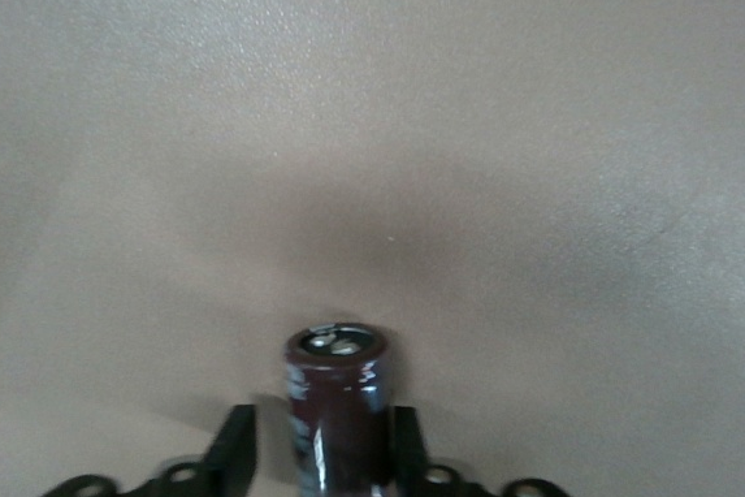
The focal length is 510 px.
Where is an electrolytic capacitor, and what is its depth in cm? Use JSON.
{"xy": [337, 426], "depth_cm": 13.4}
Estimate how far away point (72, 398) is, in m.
0.17
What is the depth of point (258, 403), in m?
0.16
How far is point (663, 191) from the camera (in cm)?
14.2
